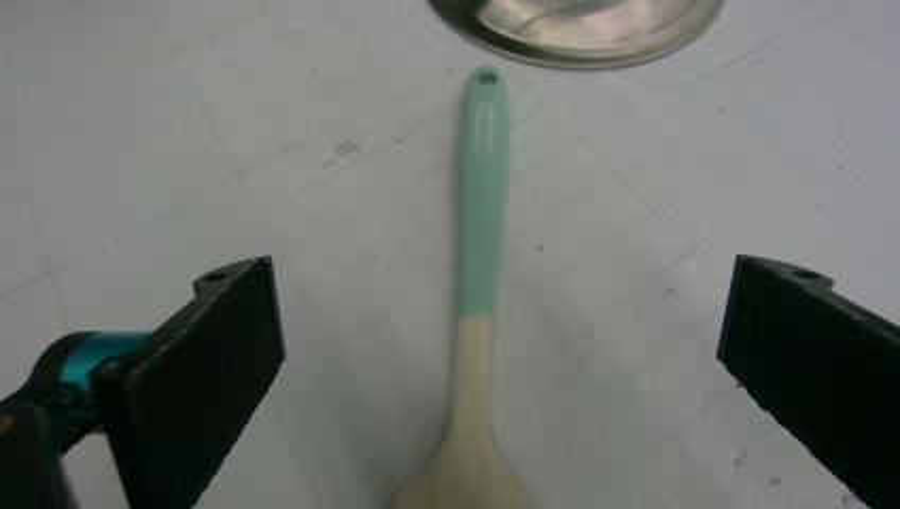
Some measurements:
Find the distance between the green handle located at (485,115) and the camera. 18.0cm or so.
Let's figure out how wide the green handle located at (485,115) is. Looks like 1.6cm.
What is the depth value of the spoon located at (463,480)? I'd estimate 12.6cm.
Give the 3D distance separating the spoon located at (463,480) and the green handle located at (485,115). Around 12.9cm, point to point.
